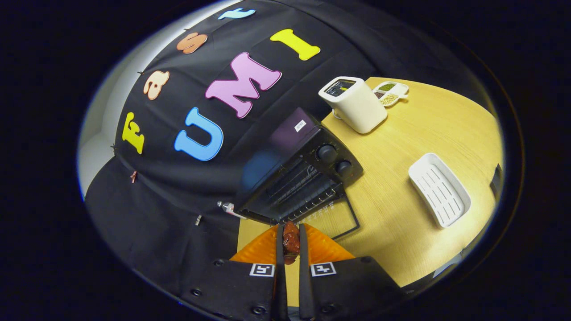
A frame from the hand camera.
The picture puts the food at [291, 241] at a depth of 107 mm.
The depth of the surface at [217, 244] is 733 mm.
From the lens, the surface at [208, 154] is about 793 mm away.
